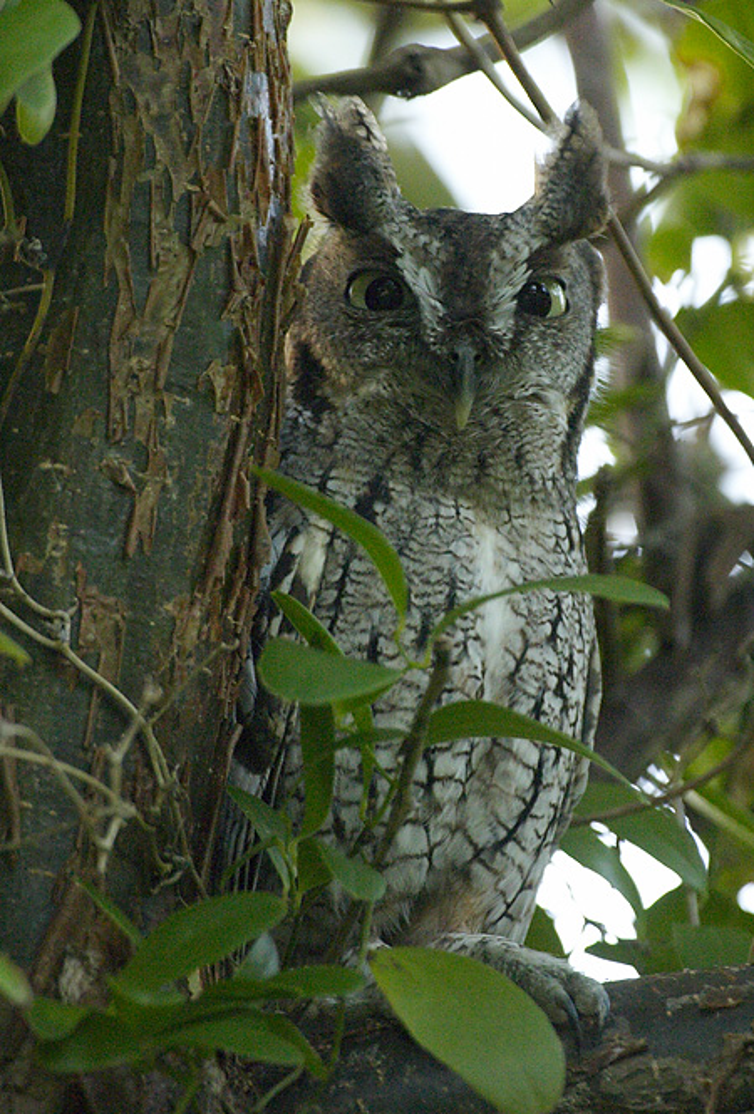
Q1. the eastern screech-owl, width
Measure in mm.
A1. 68 millimeters

Q2. How much does the eastern screech-owl measure along its longest side? Measure in mm.
A2. 190 millimeters

